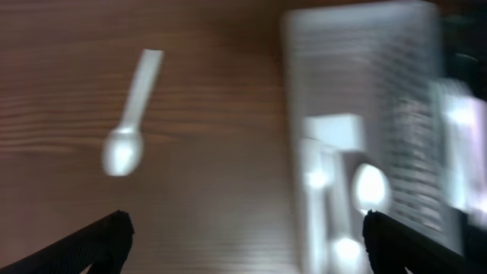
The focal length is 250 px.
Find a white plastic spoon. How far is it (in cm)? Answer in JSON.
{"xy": [124, 143], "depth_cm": 30.9}
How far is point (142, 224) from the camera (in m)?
0.313
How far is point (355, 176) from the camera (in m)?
0.305
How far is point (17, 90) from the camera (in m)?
0.320
